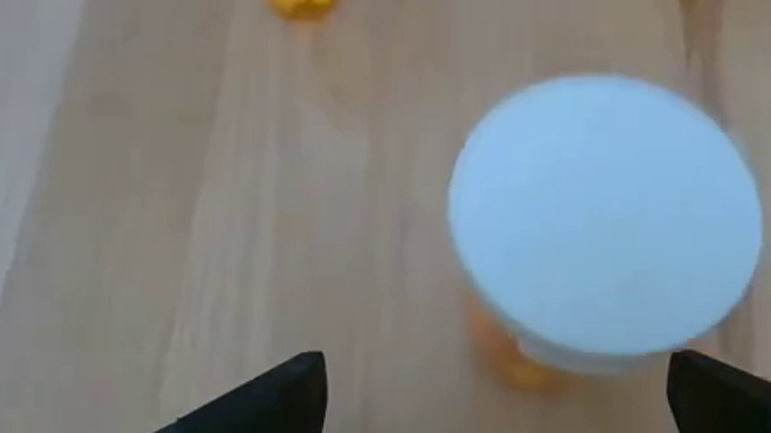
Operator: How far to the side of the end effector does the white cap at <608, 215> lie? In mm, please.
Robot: right: 13
